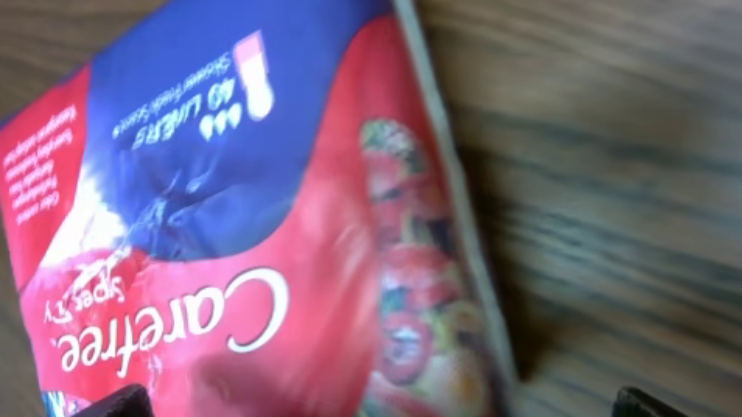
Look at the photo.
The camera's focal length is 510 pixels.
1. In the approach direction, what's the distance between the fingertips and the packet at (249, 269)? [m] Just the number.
0.013
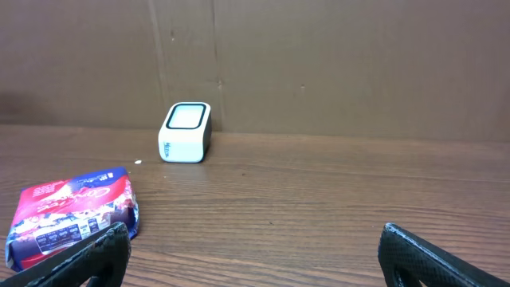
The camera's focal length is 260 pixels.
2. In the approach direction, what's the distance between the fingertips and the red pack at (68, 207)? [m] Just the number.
0.172
